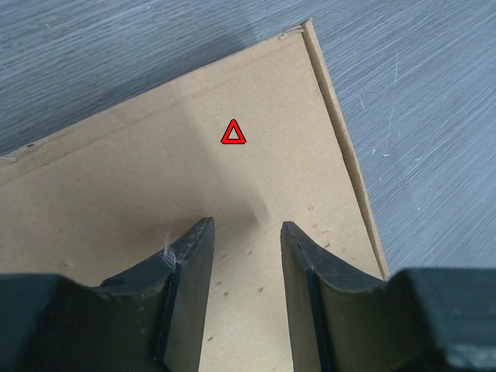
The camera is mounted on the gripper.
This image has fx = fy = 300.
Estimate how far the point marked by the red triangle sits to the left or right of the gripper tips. The left/right displacement of the point marked by the red triangle relative to the tool tip is 5 mm to the left.
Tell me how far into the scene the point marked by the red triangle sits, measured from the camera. By my estimate, the point marked by the red triangle is 145 mm from the camera.
